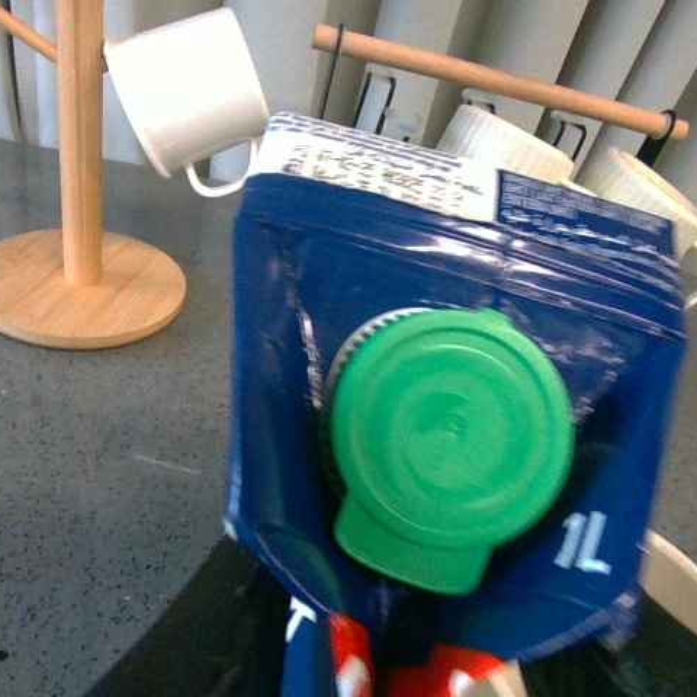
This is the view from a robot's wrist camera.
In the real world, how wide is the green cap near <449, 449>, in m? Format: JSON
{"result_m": 0.029}
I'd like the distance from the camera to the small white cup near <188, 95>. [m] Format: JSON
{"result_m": 0.284}
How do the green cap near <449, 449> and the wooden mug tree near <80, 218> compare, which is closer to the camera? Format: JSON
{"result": "green cap"}
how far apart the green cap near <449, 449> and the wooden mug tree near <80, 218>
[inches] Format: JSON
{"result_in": 12.7}
